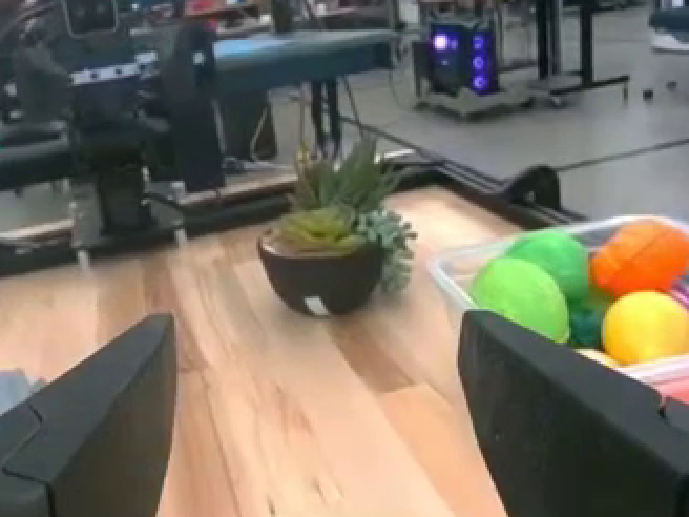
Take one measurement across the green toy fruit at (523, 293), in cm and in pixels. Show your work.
Physical size ≈ 5.1 cm
Edges: (479, 273), (568, 313)
Apparent size = √((568 - 479)² + (313 - 273)²) = 98 px
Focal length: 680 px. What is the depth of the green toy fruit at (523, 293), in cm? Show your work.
Depth = focal length × physical size / apparent size = 680 × 5.1 / 98 = 35.4 cm
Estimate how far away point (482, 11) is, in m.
5.009
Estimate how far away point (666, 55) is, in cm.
491.2
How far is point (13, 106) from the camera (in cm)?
56.0
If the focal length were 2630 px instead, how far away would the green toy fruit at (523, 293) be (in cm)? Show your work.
Depth = focal length × physical size / apparent size = 2630 × 5.1 / 98 = 136.9 cm
